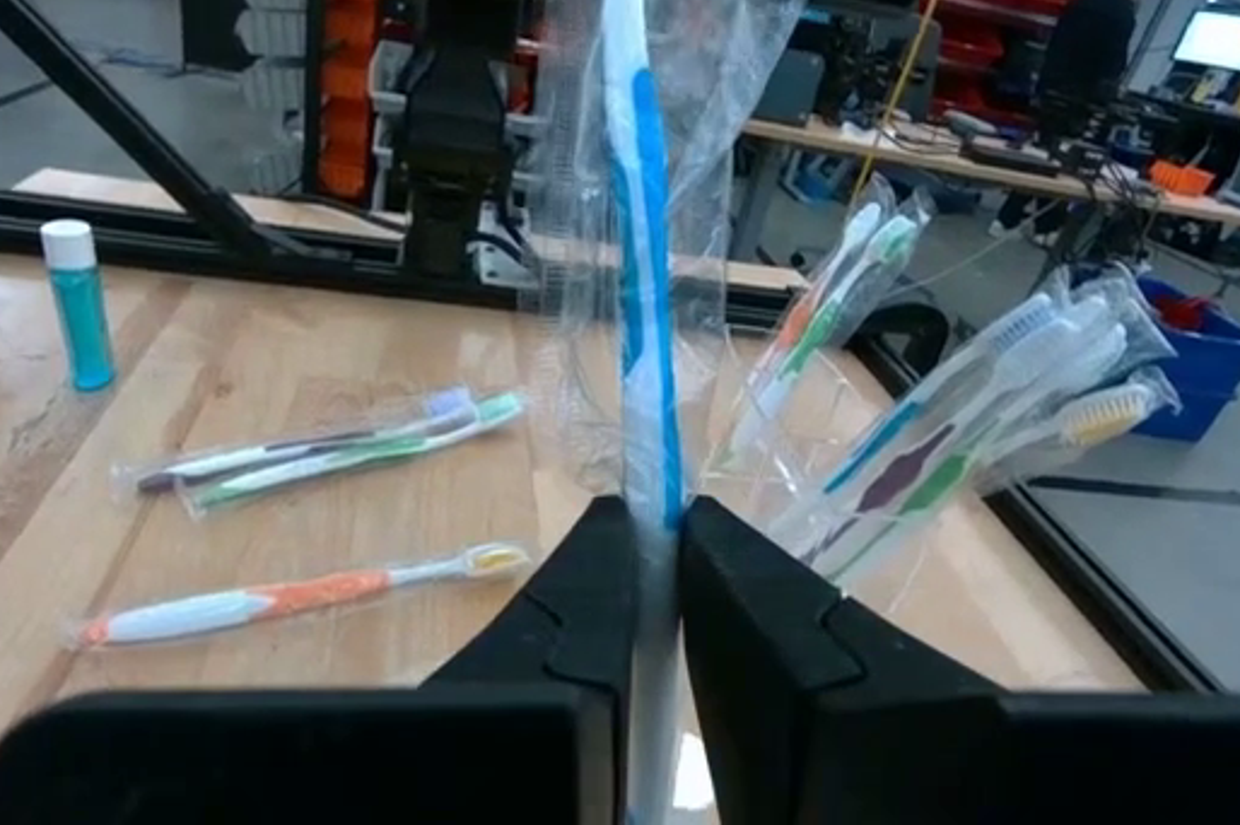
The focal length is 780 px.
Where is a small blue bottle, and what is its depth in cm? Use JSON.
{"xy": [66, 232], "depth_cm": 39.6}
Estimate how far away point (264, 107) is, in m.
2.500
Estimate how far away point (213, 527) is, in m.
0.363
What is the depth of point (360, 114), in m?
2.390
